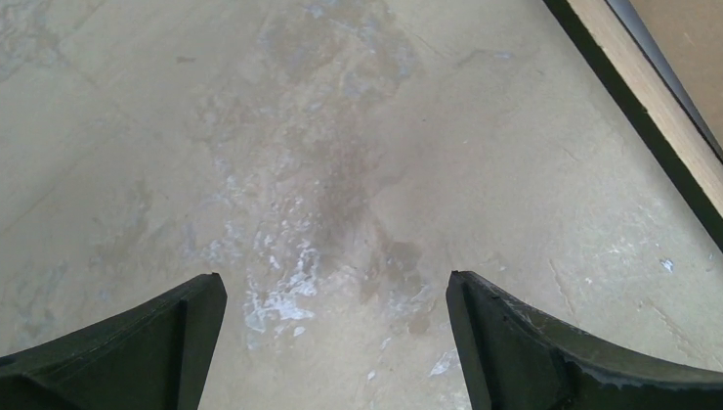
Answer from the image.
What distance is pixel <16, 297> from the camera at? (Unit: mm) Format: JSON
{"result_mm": 286}
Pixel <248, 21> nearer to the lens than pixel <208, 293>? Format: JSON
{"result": false}
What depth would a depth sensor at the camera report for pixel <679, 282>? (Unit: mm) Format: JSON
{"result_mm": 235}
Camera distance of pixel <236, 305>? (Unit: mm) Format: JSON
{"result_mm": 267}
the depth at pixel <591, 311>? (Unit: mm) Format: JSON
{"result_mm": 241}
